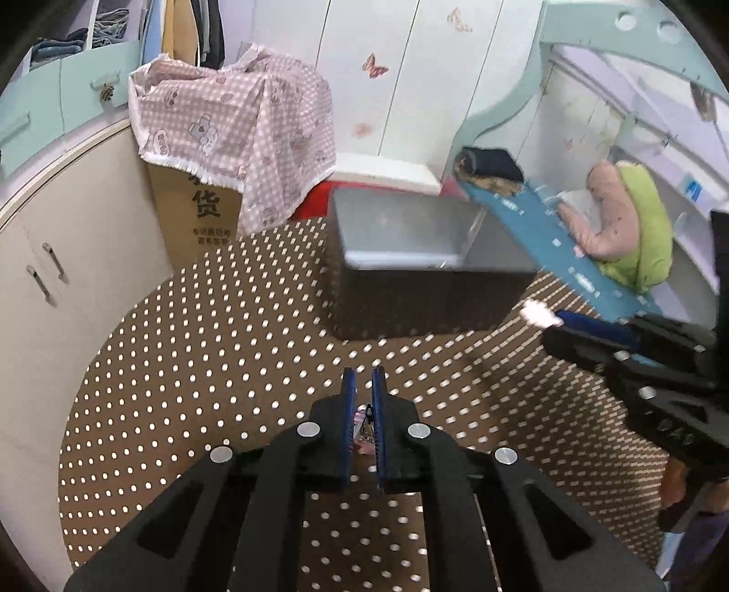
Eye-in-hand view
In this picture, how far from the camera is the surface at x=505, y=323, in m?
It's 0.233 metres away.

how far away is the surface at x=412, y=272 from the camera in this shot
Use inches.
Roughly 6.0 inches.

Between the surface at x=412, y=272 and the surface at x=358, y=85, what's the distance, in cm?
roughly 140.9 centimetres

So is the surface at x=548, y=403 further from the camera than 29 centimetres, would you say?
No

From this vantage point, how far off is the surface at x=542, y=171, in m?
1.379 metres.

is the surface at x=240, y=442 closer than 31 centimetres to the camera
Yes

